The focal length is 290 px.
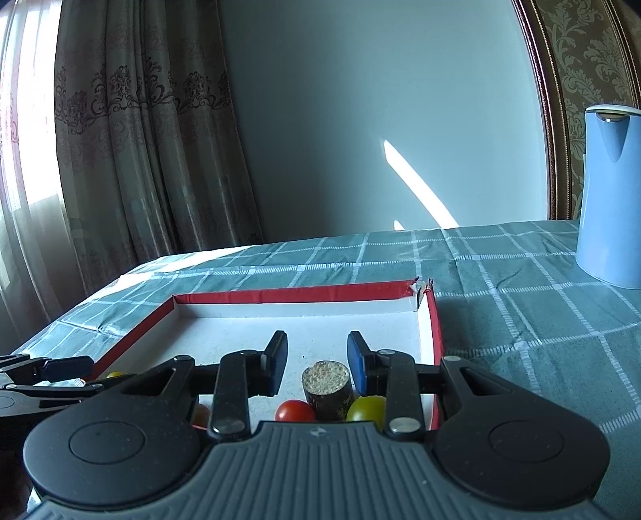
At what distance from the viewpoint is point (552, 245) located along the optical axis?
387 millimetres

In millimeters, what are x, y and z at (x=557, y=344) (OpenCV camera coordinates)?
(217, 71, 199)

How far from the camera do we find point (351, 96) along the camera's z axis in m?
0.986

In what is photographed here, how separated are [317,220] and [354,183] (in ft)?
0.789

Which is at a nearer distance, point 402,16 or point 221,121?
point 402,16

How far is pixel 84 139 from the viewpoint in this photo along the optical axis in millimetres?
743

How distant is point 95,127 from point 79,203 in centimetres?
26.8

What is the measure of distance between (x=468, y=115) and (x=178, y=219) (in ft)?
3.623

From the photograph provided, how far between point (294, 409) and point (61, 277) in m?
0.972

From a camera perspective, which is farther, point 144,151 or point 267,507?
point 144,151

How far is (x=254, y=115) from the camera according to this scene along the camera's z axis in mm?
1209

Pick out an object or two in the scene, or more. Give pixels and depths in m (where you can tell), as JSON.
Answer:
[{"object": "blue kettle", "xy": [611, 196]}, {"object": "red cherry tomato", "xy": [295, 411], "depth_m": 0.184}, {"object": "short dark cylinder", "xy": [327, 388], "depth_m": 0.188}, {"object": "teal checked tablecloth", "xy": [521, 320], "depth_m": 0.246}]

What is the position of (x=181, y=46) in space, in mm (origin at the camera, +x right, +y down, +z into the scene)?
(-605, -979, 961)

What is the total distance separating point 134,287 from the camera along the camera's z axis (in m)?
0.558

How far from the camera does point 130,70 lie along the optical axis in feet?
2.415

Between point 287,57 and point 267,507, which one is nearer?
point 267,507

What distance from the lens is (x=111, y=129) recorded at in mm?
760

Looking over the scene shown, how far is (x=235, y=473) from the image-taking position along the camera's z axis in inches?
1.66
